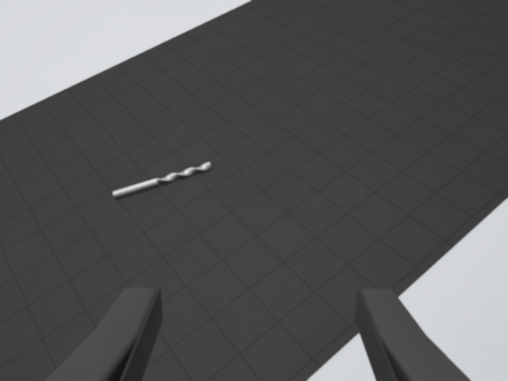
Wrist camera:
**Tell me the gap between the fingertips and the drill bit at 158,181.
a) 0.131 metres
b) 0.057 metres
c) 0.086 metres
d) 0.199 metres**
a) 0.131 metres

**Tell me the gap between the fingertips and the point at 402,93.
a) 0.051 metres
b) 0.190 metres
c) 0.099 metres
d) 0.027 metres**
b) 0.190 metres

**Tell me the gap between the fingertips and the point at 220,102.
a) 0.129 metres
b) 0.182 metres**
b) 0.182 metres

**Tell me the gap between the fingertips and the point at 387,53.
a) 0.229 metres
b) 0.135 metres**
a) 0.229 metres

